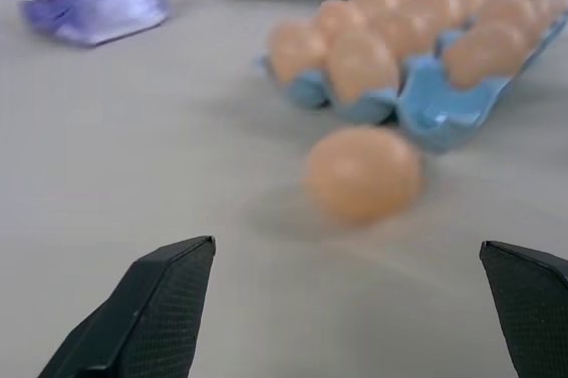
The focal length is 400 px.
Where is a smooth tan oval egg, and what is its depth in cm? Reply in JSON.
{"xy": [297, 49], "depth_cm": 25.3}
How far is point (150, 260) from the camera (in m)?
0.08
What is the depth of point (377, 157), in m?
0.16
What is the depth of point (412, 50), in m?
0.23
